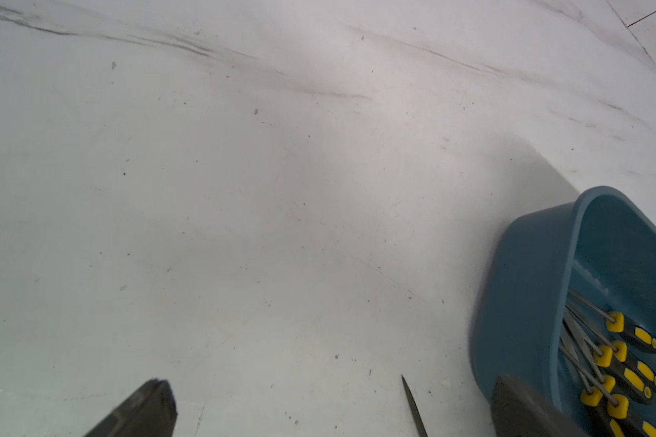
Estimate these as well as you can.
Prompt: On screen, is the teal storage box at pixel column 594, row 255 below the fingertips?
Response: no

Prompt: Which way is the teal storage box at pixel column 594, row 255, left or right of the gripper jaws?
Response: right

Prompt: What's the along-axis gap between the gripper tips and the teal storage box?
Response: 16.8 cm

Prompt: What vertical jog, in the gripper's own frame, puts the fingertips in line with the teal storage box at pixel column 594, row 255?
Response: 7.8 cm down

